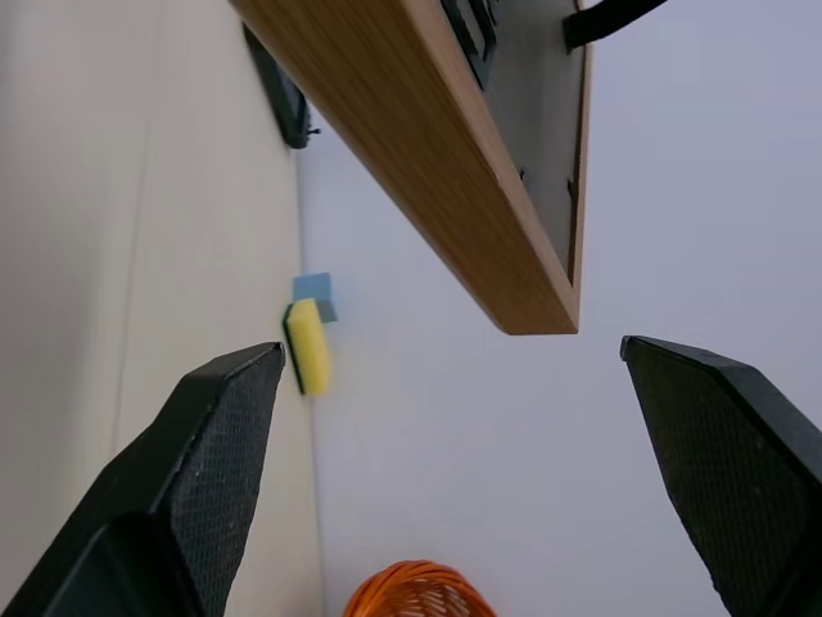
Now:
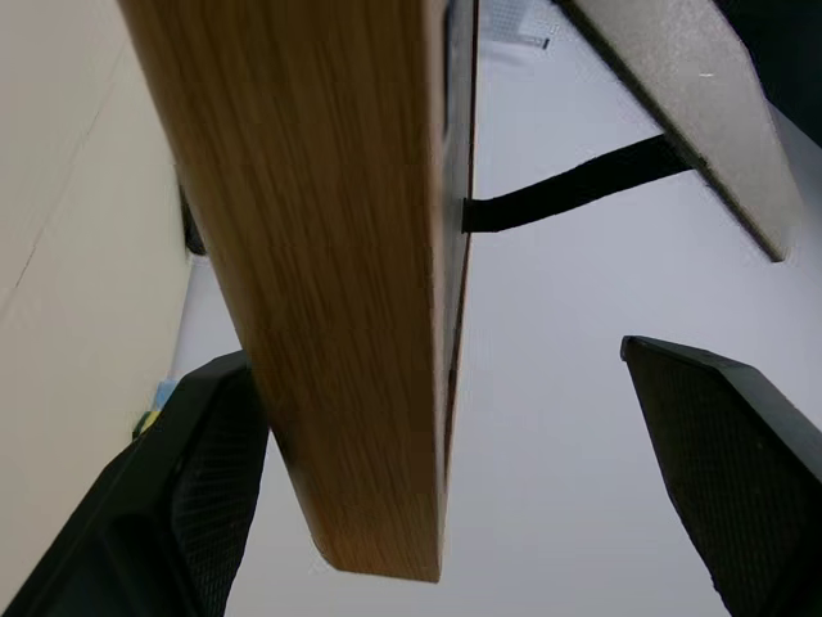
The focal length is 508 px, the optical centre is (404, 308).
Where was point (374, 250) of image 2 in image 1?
moved
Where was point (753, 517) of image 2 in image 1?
on the gripper
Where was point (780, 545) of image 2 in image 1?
on the gripper
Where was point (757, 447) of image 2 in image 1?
on the gripper
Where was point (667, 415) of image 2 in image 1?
on the gripper
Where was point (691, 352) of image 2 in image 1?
on the gripper
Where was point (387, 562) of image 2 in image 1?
moved
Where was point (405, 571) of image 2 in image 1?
moved
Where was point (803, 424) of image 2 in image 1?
on the gripper
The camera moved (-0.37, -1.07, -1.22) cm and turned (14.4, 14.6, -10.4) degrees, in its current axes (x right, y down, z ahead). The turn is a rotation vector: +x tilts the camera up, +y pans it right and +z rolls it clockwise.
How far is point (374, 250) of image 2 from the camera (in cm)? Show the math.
In image 1: it moved, so can't triangulate
Depth ≈ 6.0 cm
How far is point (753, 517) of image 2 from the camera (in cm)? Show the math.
In image 1: it moves with the camera, so can't triangulate
Depth ≈ 6.5 cm
